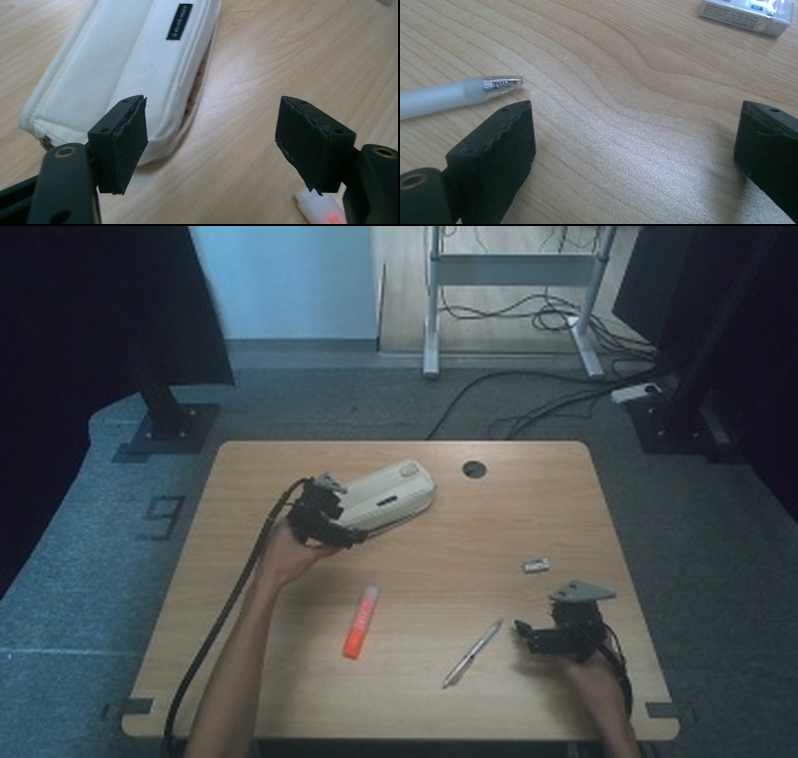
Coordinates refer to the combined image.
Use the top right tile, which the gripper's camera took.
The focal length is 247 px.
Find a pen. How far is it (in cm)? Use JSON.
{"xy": [442, 98], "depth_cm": 10.4}
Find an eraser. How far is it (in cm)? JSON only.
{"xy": [746, 9], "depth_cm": 12.5}
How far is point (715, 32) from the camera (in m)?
0.132
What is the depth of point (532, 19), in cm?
13.7
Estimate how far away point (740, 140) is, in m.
0.083
